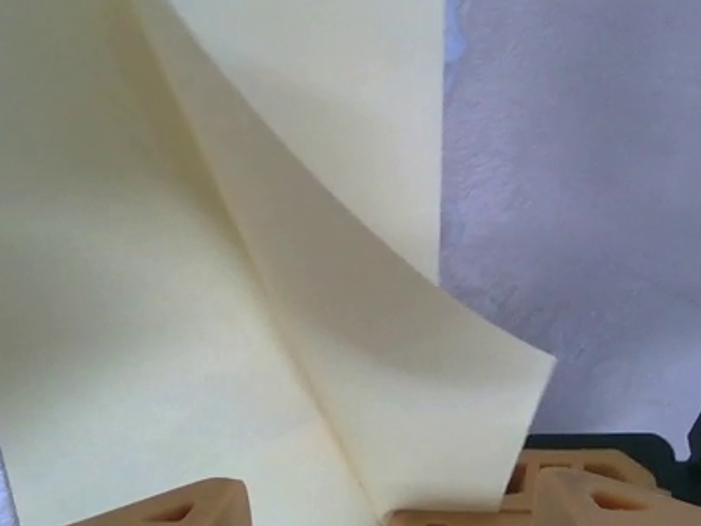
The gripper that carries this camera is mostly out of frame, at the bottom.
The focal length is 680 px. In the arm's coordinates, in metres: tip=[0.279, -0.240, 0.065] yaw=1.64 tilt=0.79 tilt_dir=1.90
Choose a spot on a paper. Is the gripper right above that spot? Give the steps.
Paper: pixel (157, 355)
Spot straight below the gripper: (204, 384)
Gap right in the image ~ -0.008 m
Gap up in the image ~ 0.009 m
Image right, in the arm's axes = (cos(yaw), sin(yaw)) = (cos(1.64), sin(1.64)) = (-0.069, 0.998)
Image up, in the arm's axes = (-sin(yaw), cos(yaw)) = (-0.998, -0.069)
Move = gap right * image right + gap up * image up = -0.008 * (-0.069, 0.998) + 0.009 * (-0.998, -0.069) = (-0.008, -0.009) m
New position = tip + move = (0.279, -0.240) + (-0.008, -0.009) = (0.271, -0.249) m
Distance to move = sqrt((-0.008)**2 + (-0.009)**2) = 0.012 m
Lined up (within 0.02 m)? 0.012 < 0.02, so yes
